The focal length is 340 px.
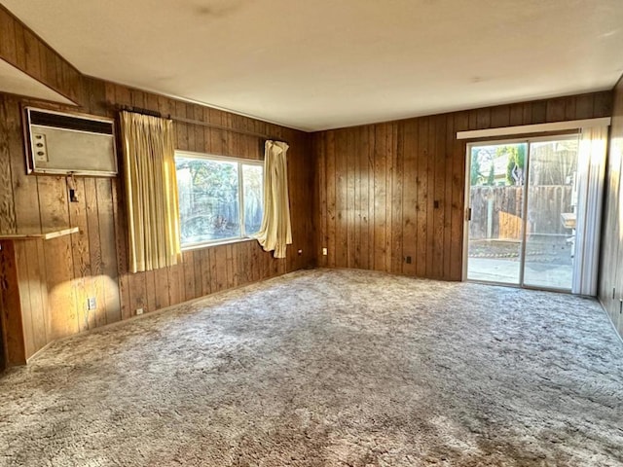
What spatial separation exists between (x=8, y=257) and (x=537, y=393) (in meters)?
3.94

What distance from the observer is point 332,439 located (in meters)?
1.85

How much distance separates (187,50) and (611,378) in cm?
397

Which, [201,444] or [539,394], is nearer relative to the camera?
[201,444]

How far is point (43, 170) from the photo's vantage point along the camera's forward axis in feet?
10.00

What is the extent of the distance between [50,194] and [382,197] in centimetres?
446

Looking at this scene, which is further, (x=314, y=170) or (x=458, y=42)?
(x=314, y=170)

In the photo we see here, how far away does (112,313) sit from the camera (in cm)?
363

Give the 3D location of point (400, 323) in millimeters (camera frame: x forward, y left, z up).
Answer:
(3541, -916, -926)

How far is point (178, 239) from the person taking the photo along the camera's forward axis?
4094 mm

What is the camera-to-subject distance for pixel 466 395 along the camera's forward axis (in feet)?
7.34

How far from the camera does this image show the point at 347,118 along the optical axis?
536cm

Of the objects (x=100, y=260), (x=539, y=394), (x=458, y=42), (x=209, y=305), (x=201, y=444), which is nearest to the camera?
(x=201, y=444)

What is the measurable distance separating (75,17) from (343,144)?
444cm

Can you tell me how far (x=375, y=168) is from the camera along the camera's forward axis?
5.82 metres

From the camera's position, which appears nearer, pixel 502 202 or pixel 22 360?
pixel 22 360

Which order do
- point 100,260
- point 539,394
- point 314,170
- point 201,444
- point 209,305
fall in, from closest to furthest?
point 201,444, point 539,394, point 100,260, point 209,305, point 314,170

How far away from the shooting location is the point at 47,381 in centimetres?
248

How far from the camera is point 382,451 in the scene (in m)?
1.75

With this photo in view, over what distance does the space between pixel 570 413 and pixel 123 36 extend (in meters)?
3.84

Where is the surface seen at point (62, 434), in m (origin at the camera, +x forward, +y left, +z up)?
(1.92, 1.39, -1.12)

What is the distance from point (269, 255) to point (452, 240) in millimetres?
2869

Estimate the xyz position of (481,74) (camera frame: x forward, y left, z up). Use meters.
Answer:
(3.42, -1.68, 1.58)
